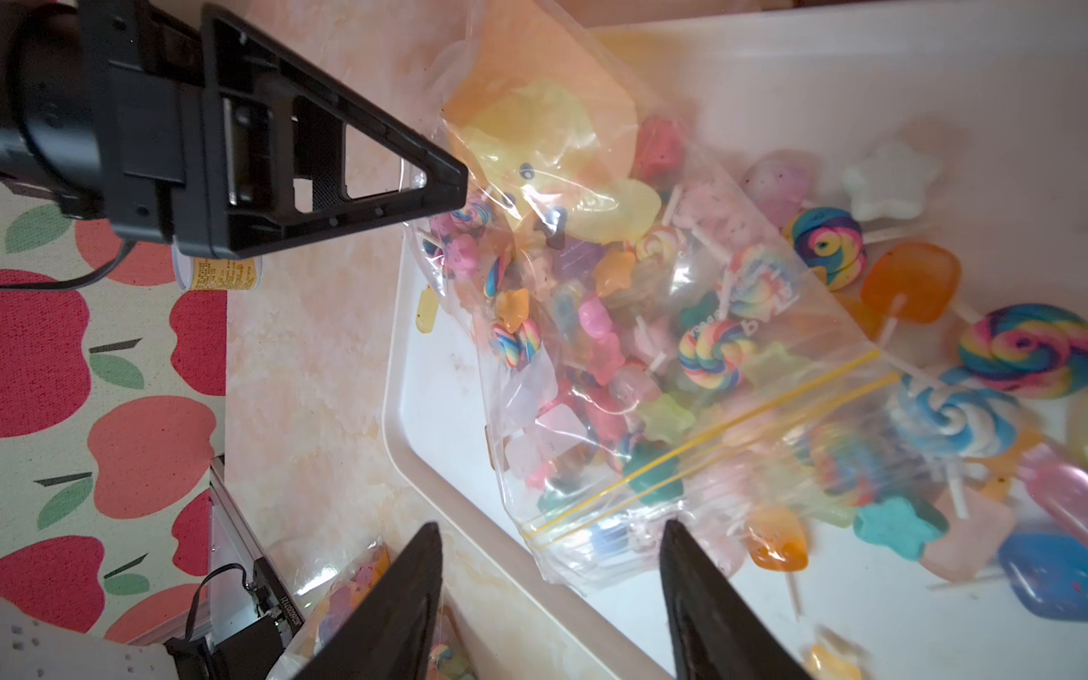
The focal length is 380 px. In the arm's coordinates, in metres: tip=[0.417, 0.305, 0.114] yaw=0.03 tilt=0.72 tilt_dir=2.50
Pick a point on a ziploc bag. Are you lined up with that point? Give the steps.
Ziploc bag: at (647, 330)
Spot straight below the gripper: (646, 459)
Error right in the image ≈ -0.001 m
Error up in the image ≈ 0.048 m
Image right, in the arm's axes = (cos(yaw), sin(yaw)) = (cos(0.03), sin(0.03)) = (1.000, 0.030)
Image up, in the arm's axes = (-sin(yaw), cos(yaw)) = (-0.030, 1.000)
Move = error right × image right + error up × image up = -0.001 × (1.000, 0.030) + 0.048 × (-0.030, 1.000) = (-0.002, 0.048) m
Goal = tip + move = (0.417, 0.305) + (-0.002, 0.048) = (0.415, 0.353) m
Length of the move = √((-0.002)² + 0.048²) = 0.048 m
Lined up (within 0.02 m)? 0.048 ≥ 0.02, so no
